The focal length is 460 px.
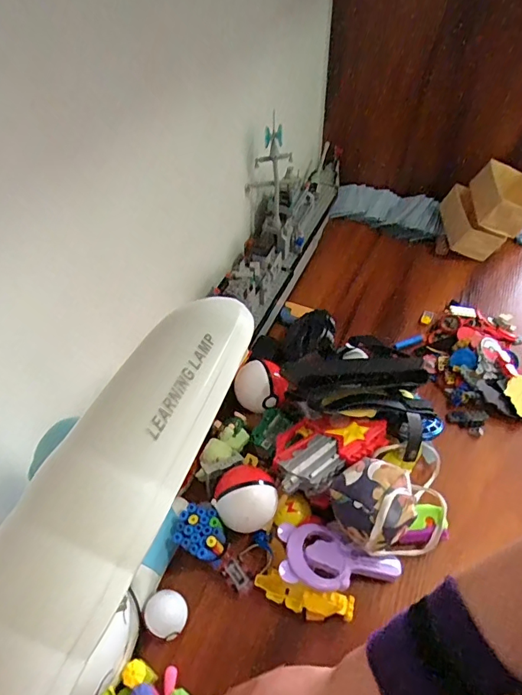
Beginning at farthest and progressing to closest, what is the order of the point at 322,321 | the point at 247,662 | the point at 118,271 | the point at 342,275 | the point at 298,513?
the point at 342,275, the point at 118,271, the point at 322,321, the point at 298,513, the point at 247,662

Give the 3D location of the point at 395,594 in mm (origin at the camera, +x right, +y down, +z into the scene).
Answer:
(156, 287, 535)

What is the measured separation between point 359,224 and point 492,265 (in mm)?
274

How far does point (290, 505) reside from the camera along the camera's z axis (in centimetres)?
57.7

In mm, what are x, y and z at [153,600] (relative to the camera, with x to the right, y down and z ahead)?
(-114, 268, 489)

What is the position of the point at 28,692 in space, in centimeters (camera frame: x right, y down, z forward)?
(-8.7, 12.9, 17.2)

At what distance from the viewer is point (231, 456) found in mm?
597

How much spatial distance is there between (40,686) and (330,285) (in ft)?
3.196

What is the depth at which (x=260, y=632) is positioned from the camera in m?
0.508

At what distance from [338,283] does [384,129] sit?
33.2 centimetres

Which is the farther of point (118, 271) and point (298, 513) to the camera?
point (118, 271)

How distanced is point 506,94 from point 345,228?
0.387 metres

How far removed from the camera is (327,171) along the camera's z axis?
3.341 ft

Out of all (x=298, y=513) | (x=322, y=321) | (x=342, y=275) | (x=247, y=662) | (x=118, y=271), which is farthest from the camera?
(x=342, y=275)

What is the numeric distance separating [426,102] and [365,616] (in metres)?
0.768

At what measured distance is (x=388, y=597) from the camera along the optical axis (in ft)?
1.746

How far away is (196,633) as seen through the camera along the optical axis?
0.502 metres

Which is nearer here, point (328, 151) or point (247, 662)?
point (247, 662)

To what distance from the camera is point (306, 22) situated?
0.829m

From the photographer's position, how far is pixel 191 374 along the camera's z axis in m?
0.224

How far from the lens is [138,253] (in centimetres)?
85.9

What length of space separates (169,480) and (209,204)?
673 millimetres
